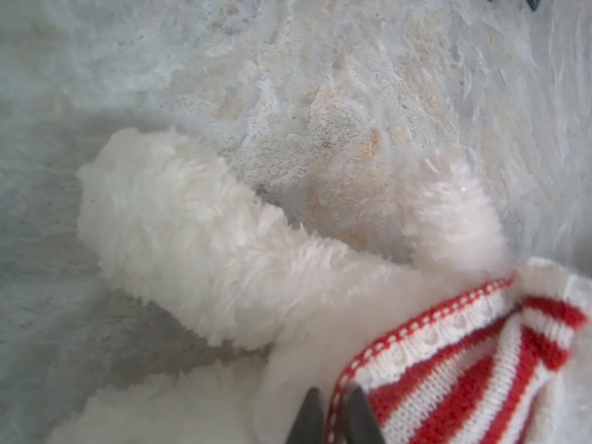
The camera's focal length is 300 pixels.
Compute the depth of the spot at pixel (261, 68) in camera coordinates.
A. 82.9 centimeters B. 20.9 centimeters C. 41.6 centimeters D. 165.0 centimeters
B
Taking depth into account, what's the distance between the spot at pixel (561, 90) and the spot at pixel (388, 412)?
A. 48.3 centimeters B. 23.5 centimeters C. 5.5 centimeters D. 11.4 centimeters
A
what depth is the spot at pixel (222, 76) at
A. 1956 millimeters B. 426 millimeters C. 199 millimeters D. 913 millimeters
C
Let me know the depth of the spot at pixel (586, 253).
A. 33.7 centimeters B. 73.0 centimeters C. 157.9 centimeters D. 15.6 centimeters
A
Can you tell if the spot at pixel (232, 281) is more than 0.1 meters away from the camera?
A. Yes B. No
A
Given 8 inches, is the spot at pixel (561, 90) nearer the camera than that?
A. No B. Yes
A
